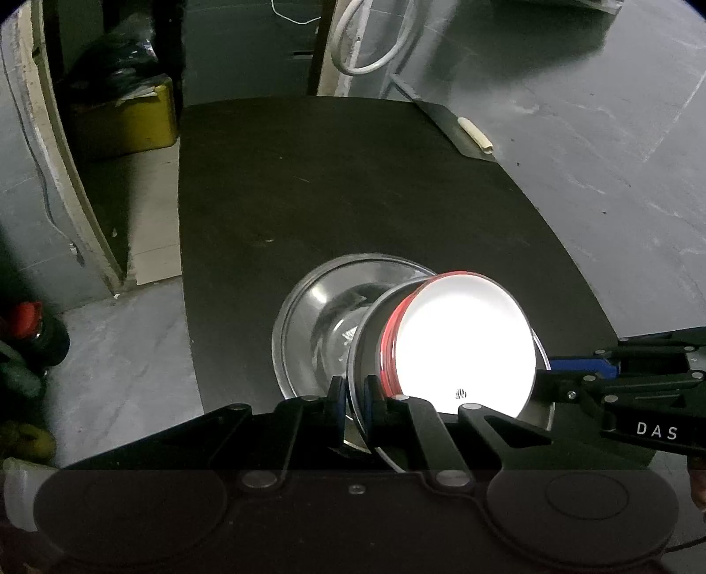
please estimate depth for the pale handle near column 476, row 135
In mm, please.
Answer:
about 496 millimetres
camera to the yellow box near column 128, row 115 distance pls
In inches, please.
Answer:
about 42.9 inches
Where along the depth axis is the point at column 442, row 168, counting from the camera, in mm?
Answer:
about 432 millimetres
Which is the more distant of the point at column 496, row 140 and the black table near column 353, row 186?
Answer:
the point at column 496, row 140
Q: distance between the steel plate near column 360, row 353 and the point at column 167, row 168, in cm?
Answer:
about 163.2 centimetres
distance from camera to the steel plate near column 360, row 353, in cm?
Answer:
about 15.5 centimetres
